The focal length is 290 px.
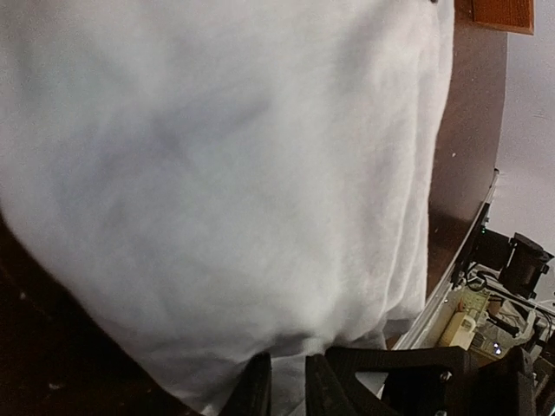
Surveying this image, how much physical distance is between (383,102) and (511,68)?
0.592 m

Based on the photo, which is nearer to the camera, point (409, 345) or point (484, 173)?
point (409, 345)

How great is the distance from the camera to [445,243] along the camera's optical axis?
0.275 meters

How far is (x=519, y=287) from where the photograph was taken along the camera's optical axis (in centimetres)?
34.6

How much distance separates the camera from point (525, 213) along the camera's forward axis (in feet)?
1.780

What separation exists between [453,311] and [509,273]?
0.377m

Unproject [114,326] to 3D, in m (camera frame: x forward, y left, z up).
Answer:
(0.054, 0.038, -0.024)

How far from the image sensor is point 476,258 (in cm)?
41.8

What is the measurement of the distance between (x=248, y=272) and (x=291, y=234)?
0.052 feet

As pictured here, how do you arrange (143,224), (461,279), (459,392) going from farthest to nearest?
(461,279) > (459,392) > (143,224)

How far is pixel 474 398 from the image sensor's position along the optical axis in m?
0.107

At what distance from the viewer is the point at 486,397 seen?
0.350 feet

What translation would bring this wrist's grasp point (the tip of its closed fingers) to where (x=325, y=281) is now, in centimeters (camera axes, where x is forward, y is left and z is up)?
(0.1, -1.2, 3.1)

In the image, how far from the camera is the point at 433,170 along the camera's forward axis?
6.74 inches

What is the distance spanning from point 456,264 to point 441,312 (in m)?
0.109

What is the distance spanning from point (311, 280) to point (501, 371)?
12.1 cm

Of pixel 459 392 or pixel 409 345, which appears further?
pixel 409 345

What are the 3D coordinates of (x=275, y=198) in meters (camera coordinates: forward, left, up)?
(0.072, 0.003, 0.004)

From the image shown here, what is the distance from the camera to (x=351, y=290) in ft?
0.349

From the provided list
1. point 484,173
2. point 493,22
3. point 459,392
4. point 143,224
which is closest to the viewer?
point 143,224

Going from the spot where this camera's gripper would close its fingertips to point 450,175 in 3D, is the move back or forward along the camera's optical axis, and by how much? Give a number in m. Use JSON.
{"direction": "forward", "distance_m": 0.114}

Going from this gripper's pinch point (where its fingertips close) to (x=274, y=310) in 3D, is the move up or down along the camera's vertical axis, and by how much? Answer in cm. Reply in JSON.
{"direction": "up", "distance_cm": 2.5}

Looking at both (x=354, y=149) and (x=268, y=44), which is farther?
(x=354, y=149)

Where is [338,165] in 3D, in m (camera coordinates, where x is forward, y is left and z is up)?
(0.083, -0.015, 0.015)

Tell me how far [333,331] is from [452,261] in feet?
1.049

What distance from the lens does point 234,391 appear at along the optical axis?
2.71 inches

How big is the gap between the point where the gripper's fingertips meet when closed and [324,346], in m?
0.022
